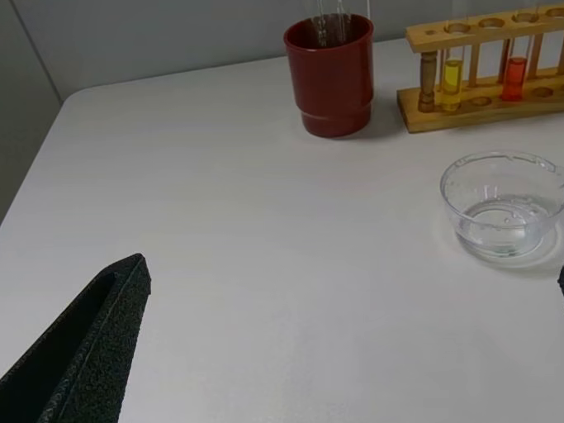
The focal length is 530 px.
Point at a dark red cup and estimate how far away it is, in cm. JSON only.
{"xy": [329, 68], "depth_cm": 46.4}
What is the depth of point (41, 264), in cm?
44.1
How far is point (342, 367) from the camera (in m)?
0.333
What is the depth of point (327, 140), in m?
0.505
